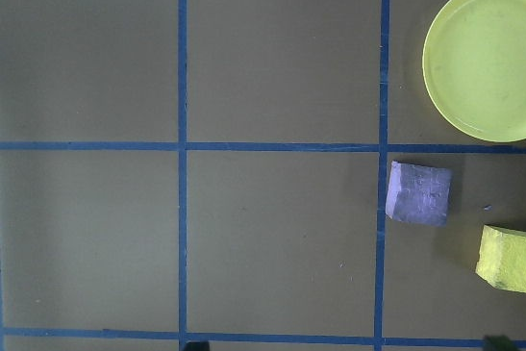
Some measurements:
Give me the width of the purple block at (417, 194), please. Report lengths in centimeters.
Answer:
6.5cm
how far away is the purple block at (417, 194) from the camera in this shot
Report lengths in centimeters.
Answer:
48.1cm
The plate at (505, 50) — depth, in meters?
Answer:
0.522m
